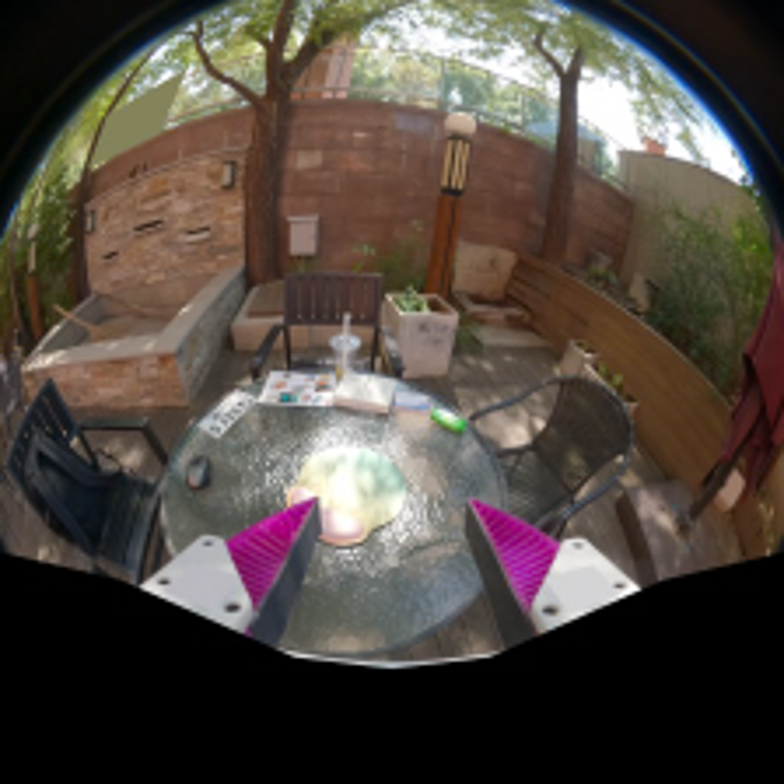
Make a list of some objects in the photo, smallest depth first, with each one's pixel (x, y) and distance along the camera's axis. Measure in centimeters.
- black computer mouse: [197, 474], 52.8 cm
- iridescent round placemat: [358, 491], 59.0 cm
- green plastic object: [446, 418], 78.1 cm
- open book: [355, 390], 82.7 cm
- printed paper sheet: [281, 386], 84.1 cm
- clear plastic cup: [348, 348], 85.9 cm
- black patio chair: [586, 442], 98.5 cm
- black patio chair: [309, 299], 140.6 cm
- lamp post: [453, 141], 174.3 cm
- white planter box: [425, 341], 211.9 cm
- white planter box: [572, 362], 244.0 cm

